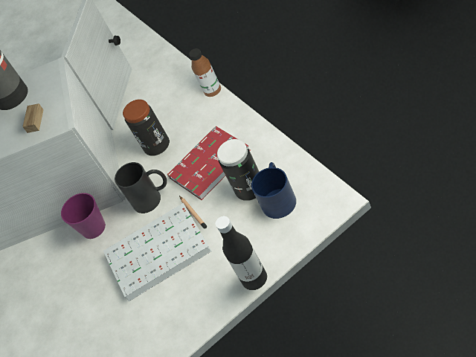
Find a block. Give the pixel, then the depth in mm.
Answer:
[33, 118], 1922 mm

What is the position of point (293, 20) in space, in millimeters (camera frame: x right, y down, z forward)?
(246, -701, 3728)

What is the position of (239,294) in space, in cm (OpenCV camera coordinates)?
(0.4, 25.7, 185.7)

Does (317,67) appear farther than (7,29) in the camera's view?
Yes

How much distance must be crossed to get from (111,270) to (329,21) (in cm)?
200.5

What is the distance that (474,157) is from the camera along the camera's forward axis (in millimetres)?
3022

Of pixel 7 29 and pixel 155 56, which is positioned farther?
pixel 7 29

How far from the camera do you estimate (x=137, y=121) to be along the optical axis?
81.54 inches

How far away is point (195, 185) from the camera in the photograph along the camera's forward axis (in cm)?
205.6

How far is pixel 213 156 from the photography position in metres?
2.093

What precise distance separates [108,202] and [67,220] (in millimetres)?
119

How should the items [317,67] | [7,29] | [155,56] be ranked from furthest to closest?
[317,67] → [7,29] → [155,56]

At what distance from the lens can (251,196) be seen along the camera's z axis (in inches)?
78.15

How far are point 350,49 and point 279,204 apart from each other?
176.1 centimetres

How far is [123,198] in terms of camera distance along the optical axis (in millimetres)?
2119

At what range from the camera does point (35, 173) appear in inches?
77.71

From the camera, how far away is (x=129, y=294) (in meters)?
1.923

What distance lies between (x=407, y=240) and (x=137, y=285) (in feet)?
4.179
